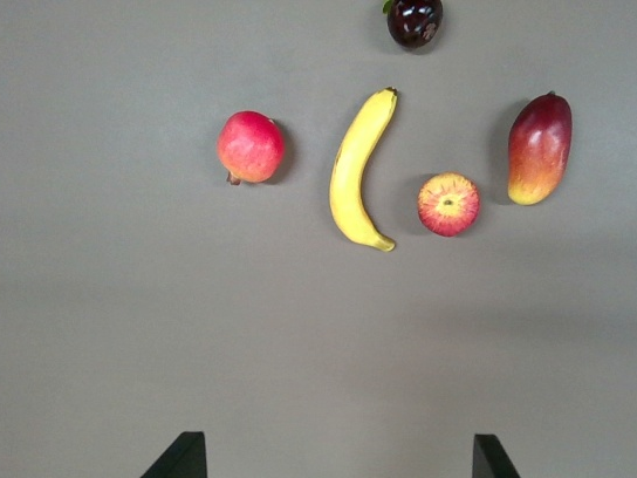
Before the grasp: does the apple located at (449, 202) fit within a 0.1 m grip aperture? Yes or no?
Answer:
Yes
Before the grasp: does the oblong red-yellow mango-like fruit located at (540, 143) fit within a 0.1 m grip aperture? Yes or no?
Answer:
Yes
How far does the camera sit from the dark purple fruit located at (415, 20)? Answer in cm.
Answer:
48.5 cm
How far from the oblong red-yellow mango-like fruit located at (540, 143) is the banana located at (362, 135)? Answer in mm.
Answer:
198 mm
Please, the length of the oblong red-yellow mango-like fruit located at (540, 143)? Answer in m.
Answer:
0.113 m
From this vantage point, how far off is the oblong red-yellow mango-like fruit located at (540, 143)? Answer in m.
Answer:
0.491 m
